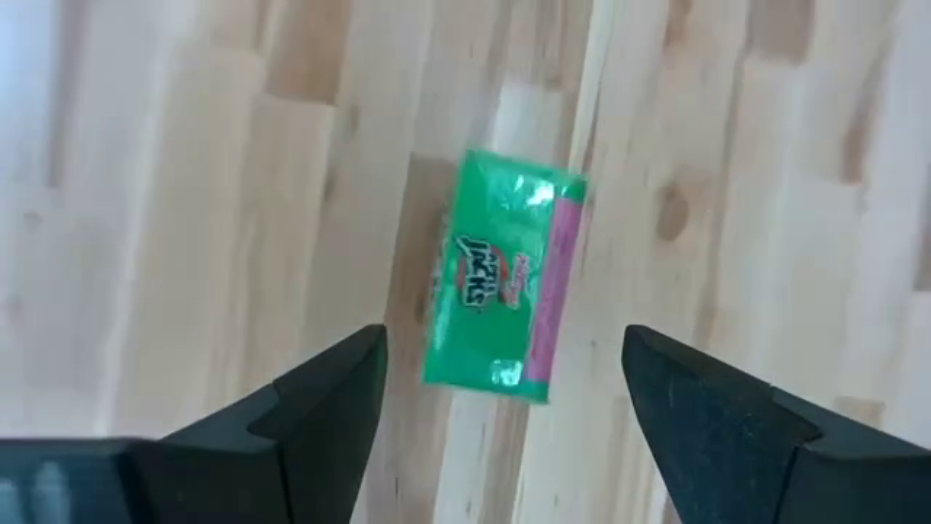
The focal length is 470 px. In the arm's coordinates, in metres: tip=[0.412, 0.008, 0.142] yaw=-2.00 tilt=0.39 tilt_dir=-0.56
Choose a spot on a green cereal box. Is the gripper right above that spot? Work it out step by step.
Green cereal box: at (509, 242)
Spot straight below the gripper: (497, 334)
Error right in the picture: about 0.004 m
Error up in the picture: about 0.028 m
Picture right, in the arm's axes = (cos(yaw), sin(yaw)) = (cos(-2.00), sin(-2.00)) = (-0.416, -0.909)
Picture up, in the arm's axes = (-sin(yaw), cos(yaw)) = (0.909, -0.416)
Move = error right * picture right + error up * picture up = 0.004 * (-0.416, -0.909) + 0.028 * (0.909, -0.416) = (0.024, -0.015) m
Target = tip + move = (0.412, 0.008) + (0.024, -0.015) = (0.436, -0.007) m
Length of the move = sqrt(0.024^2 + (-0.015)^2) = 0.028 m
Lined up (within 0.02 m)? 0.028 >= 0.02, so no
